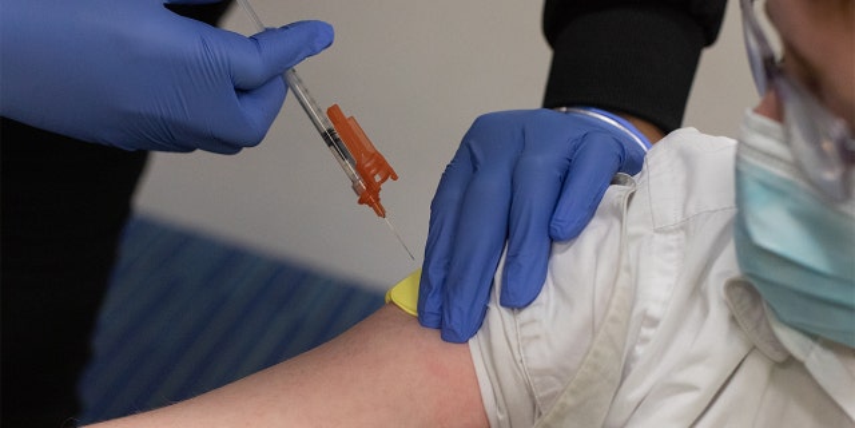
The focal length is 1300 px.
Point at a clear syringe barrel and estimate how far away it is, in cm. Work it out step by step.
Pixel: (325, 129)
Edges: (287, 70), (364, 190)
Size in pixels = sqrt((364 - 287)^2 + (190 - 70)^2) = 143 px
Real size: about 7.1 cm
Depth = focal length * real size / size in pixels = 1300 * 7.1 / 143 = 64.5 cm
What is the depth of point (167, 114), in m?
0.628
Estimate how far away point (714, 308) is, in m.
0.521
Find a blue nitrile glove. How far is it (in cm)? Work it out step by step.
Pixel: (515, 207)
Edges: (418, 317), (600, 111)
Size in pixels = sqrt((600 - 418)^2 + (317 - 111)^2) = 275 px
Real size: about 13.1 cm
Depth = focal length * real size / size in pixels = 1300 * 13.1 / 275 = 61.9 cm
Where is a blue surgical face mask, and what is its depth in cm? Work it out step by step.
Pixel: (794, 236)
Edges: (748, 113), (834, 340)
Size in pixels = sqrt((834 - 748)^2 + (340 - 113)^2) = 243 px
Real size: about 8.9 cm
Depth = focal length * real size / size in pixels = 1300 * 8.9 / 243 = 47.6 cm
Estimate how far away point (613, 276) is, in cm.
54.0
